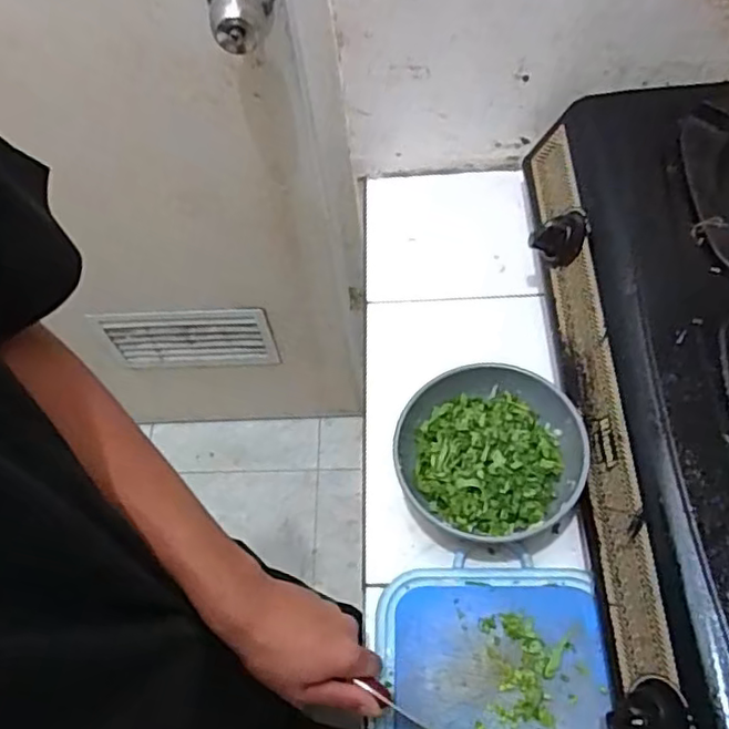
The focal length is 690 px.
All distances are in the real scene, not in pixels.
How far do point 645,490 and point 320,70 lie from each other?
0.554 meters

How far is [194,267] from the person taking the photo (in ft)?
3.596

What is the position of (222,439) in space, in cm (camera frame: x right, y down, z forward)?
(-31.4, 17.3, 152.6)

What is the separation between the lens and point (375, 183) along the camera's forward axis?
0.828 metres

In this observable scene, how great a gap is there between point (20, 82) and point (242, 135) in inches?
9.50

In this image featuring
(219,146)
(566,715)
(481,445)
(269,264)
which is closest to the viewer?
(566,715)

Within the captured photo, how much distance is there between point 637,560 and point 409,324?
338 mm

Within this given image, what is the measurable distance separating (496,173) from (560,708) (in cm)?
57.1

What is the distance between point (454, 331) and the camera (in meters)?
0.738

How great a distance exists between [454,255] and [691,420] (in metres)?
0.330

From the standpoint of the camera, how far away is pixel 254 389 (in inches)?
55.42

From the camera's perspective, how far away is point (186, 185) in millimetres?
945

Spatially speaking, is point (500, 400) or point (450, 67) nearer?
point (500, 400)

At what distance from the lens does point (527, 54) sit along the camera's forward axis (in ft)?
2.292

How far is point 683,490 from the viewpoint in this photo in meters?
0.493

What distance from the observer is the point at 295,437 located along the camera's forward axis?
153.7cm

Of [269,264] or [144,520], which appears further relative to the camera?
[269,264]

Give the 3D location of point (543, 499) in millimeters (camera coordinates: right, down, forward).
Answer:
(154, 119, 585)

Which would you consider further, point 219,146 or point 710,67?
point 219,146

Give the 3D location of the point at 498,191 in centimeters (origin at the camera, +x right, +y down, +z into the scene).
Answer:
(15.3, -19.2, 81.1)

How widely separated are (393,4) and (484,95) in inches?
5.38

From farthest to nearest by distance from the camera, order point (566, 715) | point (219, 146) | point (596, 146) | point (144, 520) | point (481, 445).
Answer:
point (219, 146)
point (596, 146)
point (481, 445)
point (566, 715)
point (144, 520)

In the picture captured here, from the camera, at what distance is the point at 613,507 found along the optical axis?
21.28 inches
